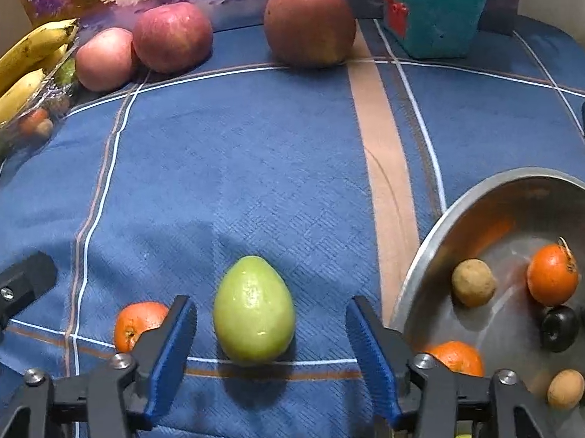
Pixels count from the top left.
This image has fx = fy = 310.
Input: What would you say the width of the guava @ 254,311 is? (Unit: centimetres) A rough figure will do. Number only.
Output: 4
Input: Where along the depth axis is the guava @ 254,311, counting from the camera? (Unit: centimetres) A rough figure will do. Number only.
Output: 13
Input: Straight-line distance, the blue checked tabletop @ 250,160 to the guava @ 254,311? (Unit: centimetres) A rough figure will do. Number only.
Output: 10
